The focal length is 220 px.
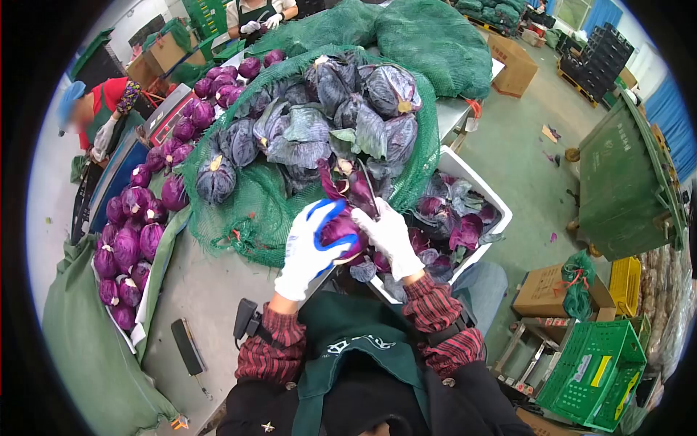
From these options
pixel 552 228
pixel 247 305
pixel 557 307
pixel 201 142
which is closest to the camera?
pixel 247 305

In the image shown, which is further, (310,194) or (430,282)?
(310,194)

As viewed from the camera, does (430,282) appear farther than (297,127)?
No

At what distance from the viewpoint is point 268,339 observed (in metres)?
0.31

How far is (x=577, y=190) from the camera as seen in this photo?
4.635 feet

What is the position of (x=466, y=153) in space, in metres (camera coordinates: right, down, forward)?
(0.767, -0.598, 1.559)

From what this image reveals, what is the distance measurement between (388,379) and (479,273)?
0.42 metres

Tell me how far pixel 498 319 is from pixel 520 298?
0.20m

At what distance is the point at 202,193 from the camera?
45.4 centimetres

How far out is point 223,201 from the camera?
0.53 m

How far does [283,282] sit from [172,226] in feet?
1.57

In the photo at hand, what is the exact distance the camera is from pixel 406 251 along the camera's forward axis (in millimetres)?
375

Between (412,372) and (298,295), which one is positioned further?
(298,295)

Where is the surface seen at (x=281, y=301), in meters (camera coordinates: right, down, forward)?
(-0.141, 0.116, 0.329)

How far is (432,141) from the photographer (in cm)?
50.5

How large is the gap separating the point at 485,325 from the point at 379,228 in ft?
1.30

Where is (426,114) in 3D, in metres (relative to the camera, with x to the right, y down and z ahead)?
(0.140, -0.277, 0.475)

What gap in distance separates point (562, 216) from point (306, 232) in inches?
81.30

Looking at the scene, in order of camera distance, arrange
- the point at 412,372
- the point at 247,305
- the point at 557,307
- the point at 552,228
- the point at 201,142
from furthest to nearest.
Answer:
the point at 552,228
the point at 557,307
the point at 201,142
the point at 247,305
the point at 412,372

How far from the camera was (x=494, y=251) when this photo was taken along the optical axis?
1343 mm

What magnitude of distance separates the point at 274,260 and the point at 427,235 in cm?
49.8

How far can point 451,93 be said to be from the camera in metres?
0.59

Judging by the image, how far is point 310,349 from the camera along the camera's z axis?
446 millimetres
